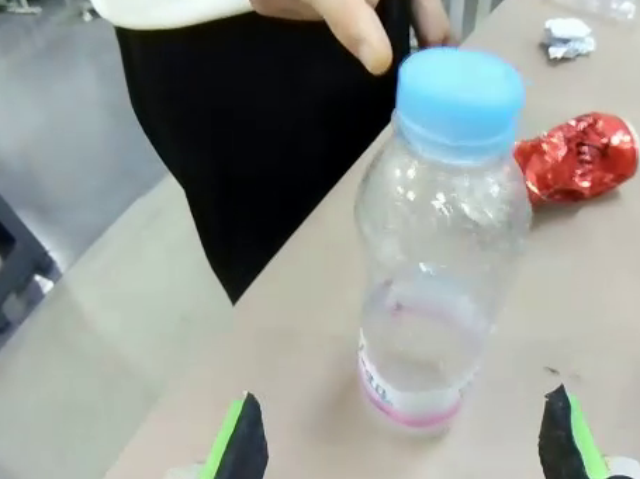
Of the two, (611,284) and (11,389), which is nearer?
(611,284)

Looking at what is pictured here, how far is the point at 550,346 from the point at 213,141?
1.147 ft

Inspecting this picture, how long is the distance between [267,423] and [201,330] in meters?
1.159

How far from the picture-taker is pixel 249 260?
0.620m

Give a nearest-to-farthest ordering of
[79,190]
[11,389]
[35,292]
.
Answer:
[11,389] → [35,292] → [79,190]

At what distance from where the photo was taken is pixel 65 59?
8.724 ft

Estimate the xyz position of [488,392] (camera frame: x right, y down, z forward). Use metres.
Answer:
(0.083, 0.076, 0.235)

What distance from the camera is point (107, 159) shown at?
1924mm

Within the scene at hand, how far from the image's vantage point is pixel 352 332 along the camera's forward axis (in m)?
0.265

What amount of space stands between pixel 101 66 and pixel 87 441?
2.067 meters

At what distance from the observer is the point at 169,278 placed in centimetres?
147.6

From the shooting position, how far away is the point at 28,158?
2.015 meters

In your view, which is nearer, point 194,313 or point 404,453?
point 404,453

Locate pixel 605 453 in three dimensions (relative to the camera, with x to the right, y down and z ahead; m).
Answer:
(0.137, 0.103, 0.205)

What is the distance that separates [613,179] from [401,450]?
0.227m

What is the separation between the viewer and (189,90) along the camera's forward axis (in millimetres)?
429

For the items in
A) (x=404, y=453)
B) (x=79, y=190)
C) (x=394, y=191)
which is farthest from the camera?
(x=79, y=190)

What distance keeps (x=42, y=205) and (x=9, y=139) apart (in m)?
0.684

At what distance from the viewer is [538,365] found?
24.1cm

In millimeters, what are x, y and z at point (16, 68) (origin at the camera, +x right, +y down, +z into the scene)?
(-1949, -1105, 2730)

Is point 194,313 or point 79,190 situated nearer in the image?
point 194,313

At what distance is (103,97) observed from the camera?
89.55 inches

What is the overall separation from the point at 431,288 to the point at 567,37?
1.379 feet
